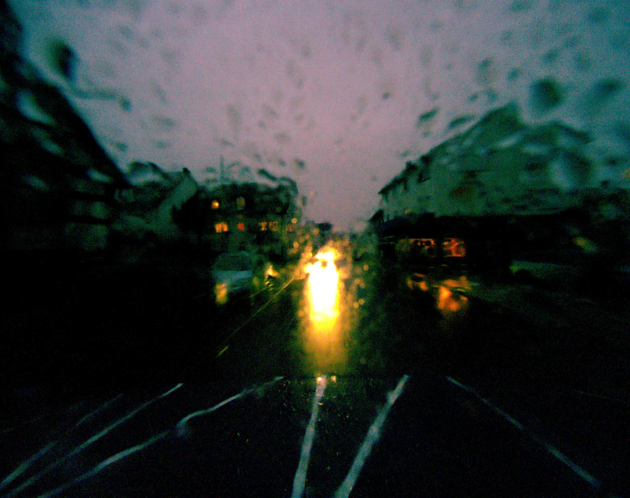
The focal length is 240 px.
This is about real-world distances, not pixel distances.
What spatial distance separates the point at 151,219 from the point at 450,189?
34485 millimetres

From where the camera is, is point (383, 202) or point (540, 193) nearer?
point (540, 193)

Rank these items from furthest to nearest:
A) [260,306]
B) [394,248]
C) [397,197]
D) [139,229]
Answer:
1. [139,229]
2. [397,197]
3. [394,248]
4. [260,306]

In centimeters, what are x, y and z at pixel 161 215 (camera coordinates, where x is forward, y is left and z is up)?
(3222, 1974, 424)

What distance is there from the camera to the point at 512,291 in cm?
809

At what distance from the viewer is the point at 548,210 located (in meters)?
18.7

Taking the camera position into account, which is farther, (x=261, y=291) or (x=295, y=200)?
(x=295, y=200)

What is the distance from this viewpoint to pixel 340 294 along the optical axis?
29.3 ft

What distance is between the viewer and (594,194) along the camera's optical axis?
39072mm

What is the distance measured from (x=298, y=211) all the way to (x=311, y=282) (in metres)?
27.7

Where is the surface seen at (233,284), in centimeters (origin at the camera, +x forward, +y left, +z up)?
(650, 214, -93)

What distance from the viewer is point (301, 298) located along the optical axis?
8.59m

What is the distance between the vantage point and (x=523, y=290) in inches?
346

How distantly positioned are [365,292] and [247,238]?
27001 mm

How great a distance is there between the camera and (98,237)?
7780 mm

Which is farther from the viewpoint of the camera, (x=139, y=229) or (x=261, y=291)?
(x=139, y=229)

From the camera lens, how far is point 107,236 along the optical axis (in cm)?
804

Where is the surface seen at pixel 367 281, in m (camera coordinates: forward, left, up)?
(11.86, -2.60, -1.60)

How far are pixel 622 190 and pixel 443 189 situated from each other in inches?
1862

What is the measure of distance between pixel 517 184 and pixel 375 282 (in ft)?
54.6

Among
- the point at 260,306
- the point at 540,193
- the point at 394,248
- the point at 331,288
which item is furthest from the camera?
the point at 394,248

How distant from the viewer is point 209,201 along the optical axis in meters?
30.3

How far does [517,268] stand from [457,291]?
390 centimetres
